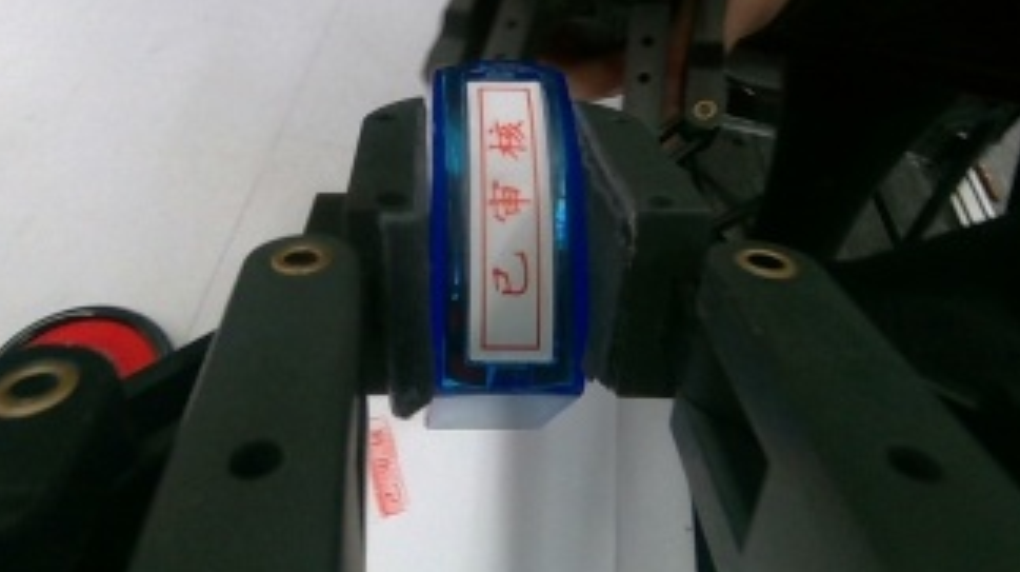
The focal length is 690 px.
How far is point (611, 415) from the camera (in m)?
0.268
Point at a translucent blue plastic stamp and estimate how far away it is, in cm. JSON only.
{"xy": [506, 165], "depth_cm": 8.8}
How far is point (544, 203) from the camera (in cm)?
8.8
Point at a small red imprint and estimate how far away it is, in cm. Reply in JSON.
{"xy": [386, 469], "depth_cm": 24.5}
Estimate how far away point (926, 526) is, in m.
0.048
